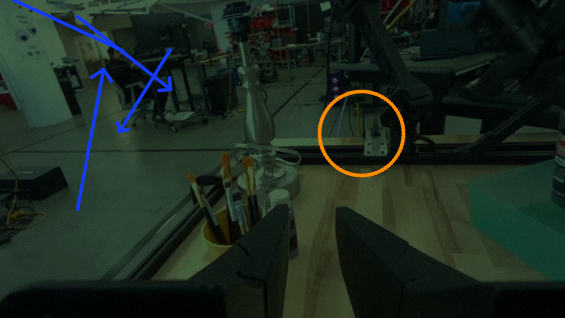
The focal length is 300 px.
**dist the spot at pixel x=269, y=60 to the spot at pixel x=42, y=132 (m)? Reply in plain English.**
It's about 3.80 m.

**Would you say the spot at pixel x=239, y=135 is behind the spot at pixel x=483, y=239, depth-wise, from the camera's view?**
Yes

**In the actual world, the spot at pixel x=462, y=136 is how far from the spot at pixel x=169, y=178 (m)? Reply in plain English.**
They're about 2.56 m apart.

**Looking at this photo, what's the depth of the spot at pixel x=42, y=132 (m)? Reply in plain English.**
It's 4.72 m away.

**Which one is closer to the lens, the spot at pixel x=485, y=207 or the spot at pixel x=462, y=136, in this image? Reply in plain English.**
The spot at pixel x=485, y=207 sits closer.

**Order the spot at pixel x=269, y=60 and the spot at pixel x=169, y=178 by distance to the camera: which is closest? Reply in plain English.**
The spot at pixel x=169, y=178 is in front.

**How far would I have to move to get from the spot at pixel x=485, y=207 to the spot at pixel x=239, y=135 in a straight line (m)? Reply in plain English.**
3.43 m or so.

